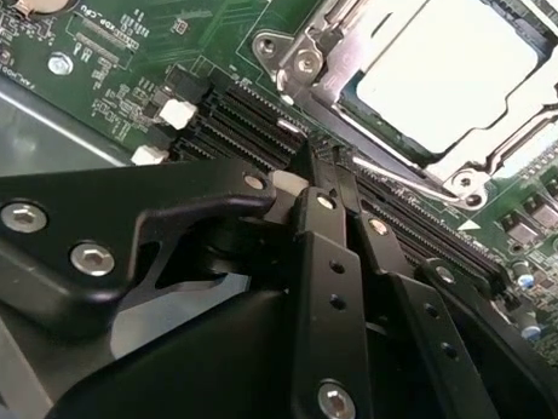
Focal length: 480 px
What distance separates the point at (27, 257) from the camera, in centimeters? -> Looks like 6.6 cm.
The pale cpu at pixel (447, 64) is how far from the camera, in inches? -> About 5.5 in.
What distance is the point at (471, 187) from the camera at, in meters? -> About 0.167 m from the camera.
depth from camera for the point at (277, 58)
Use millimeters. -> Roughly 151 mm.
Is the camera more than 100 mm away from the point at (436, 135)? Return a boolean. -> true
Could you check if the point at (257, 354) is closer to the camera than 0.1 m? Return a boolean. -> true
